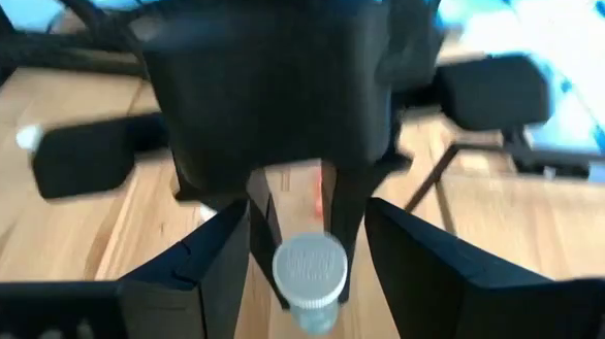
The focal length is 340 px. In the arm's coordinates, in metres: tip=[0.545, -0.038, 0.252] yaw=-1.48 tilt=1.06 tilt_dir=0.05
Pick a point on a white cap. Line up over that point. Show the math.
White cap: at (310, 261)
Spot straight below the gripper: (305, 240)
Offset right in the image ≈ 0.002 m
Offset up in the image ≈ -0.008 m
Image right, in the arm's axes = (cos(yaw), sin(yaw)) = (cos(-1.48), sin(-1.48)) = (0.091, -0.996)
Image up, in the arm's axes = (-sin(yaw), cos(yaw)) = (0.996, 0.091)
Move = offset right * image right + offset up * image up = 0.002 * (0.091, -0.996) + (-0.008) * (0.996, 0.091) = (-0.008, -0.003) m
Target = tip + move = (0.545, -0.038) + (-0.008, -0.003) = (0.537, -0.041) m
Distance to move = sqrt((-0.008)^2 + (-0.003)^2) = 0.009 m
Lined up to begin with (within 0.02 m)? 0.009 < 0.02, so yes
